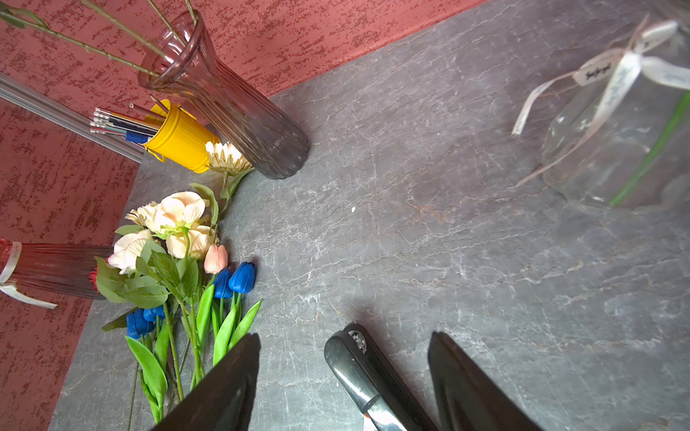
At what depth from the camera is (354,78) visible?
0.432 meters

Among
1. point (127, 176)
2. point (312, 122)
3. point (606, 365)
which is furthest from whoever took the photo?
point (127, 176)

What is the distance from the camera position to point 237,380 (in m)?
0.078

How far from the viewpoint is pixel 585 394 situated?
0.198m

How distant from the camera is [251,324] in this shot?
35.9 centimetres

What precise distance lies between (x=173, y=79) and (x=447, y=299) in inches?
14.11

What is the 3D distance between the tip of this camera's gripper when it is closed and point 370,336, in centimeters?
20.4

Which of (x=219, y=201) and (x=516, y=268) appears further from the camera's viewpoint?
(x=219, y=201)

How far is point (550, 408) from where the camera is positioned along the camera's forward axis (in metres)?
0.203

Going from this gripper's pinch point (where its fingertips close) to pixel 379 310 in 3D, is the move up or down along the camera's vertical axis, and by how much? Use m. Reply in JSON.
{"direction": "down", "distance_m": 0.059}

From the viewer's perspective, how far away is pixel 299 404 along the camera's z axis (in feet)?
0.955

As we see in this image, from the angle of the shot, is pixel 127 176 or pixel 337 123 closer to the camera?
pixel 337 123

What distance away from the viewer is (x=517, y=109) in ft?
0.967

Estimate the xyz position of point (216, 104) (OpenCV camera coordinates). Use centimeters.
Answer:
(-15.1, -12.1, 29.5)

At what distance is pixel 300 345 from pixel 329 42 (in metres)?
0.476

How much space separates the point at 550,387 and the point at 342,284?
8.45 inches

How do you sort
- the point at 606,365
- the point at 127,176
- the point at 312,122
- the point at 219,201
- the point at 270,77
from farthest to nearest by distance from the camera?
the point at 127,176 > the point at 270,77 > the point at 219,201 > the point at 312,122 > the point at 606,365

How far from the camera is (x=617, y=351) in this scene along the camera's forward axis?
198 millimetres

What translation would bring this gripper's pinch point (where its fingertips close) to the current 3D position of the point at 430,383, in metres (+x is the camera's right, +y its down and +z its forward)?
(0.089, 0.111, 0.147)

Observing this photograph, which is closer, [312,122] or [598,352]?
[598,352]

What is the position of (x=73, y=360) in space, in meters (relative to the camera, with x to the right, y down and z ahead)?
(-0.573, 0.300, 0.520)

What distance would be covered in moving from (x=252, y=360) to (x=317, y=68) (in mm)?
522

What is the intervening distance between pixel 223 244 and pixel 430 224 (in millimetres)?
355

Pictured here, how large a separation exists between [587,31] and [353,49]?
33.3 cm

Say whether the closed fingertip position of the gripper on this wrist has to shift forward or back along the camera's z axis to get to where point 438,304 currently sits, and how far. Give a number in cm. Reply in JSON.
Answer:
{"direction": "forward", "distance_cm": 16.8}

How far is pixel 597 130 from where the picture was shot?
16.9 centimetres

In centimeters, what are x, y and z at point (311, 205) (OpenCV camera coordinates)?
(-4.6, -0.8, 38.3)
